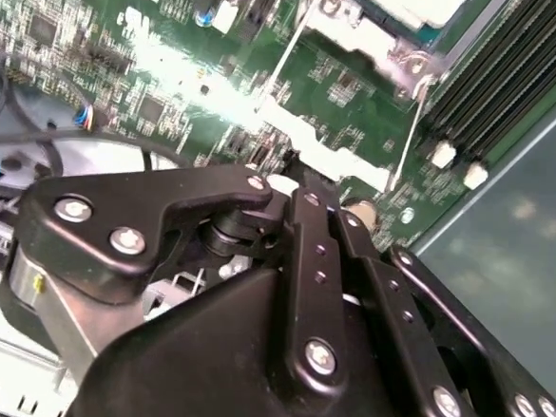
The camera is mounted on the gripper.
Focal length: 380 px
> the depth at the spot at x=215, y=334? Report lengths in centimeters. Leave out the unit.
6.9
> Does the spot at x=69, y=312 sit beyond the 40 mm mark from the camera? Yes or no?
Yes.
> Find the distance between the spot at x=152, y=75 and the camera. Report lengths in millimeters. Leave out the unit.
182
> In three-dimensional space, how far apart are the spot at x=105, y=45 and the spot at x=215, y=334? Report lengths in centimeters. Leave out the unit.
16.2
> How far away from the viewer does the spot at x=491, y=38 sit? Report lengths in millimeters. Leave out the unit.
161
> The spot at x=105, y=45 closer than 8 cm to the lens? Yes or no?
No.
